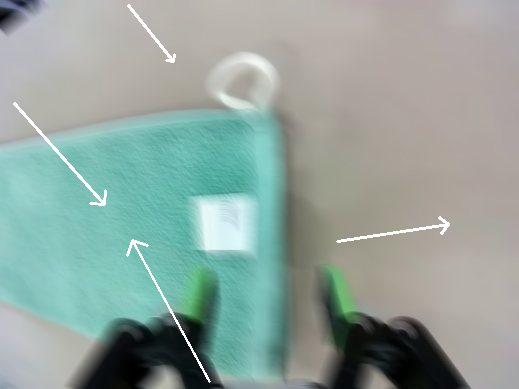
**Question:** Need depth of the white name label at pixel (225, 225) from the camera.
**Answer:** About 0.167 meters.

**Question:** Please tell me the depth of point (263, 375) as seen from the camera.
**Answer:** About 0.175 meters.

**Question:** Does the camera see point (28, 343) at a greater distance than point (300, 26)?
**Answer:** Yes.

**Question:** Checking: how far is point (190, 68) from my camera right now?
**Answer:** About 0.161 meters.

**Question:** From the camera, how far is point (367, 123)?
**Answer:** About 0.148 meters.

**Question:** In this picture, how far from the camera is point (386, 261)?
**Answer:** About 0.161 meters.

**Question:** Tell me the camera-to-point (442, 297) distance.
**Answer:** About 0.158 meters.

